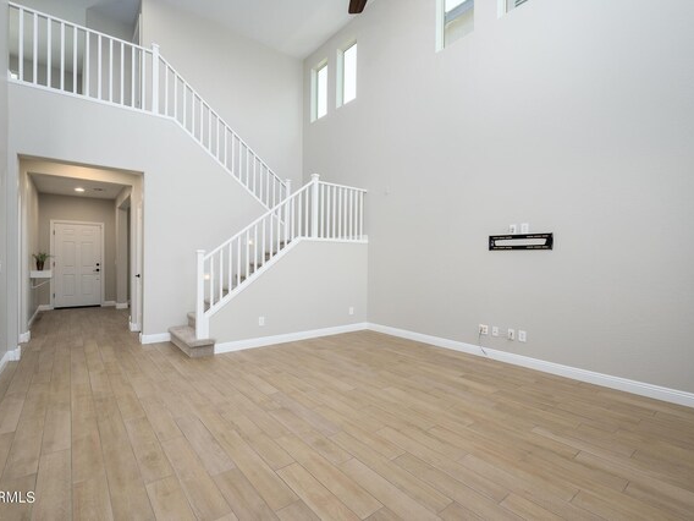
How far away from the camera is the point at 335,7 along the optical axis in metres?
6.25

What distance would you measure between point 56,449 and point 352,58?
7.26 meters

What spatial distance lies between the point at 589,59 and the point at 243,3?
222 inches

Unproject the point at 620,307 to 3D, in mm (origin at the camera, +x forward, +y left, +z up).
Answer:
(3407, -2623, -453)

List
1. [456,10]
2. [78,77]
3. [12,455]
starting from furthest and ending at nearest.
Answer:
1. [78,77]
2. [456,10]
3. [12,455]

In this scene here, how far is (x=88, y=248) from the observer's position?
8423 mm

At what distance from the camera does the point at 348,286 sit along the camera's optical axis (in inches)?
232

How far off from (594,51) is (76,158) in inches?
237

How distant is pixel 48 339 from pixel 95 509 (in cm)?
464

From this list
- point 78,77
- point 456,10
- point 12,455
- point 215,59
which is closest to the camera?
point 12,455

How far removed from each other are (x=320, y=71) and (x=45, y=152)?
18.2 ft

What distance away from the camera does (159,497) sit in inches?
68.5

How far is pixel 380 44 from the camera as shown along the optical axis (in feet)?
19.4

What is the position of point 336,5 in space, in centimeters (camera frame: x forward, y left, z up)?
(619, 19, 456)

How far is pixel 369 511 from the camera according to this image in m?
1.68

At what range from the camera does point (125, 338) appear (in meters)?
5.17

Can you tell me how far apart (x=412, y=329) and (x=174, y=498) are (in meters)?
4.05

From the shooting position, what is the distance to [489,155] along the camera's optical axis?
4.40 metres

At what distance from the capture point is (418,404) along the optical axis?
9.79 feet

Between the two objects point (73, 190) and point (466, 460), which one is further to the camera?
point (73, 190)

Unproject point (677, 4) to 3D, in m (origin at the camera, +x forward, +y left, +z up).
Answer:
(3.10, -2.88, 2.23)

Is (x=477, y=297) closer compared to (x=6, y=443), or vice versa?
(x=6, y=443)

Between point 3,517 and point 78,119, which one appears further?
point 78,119
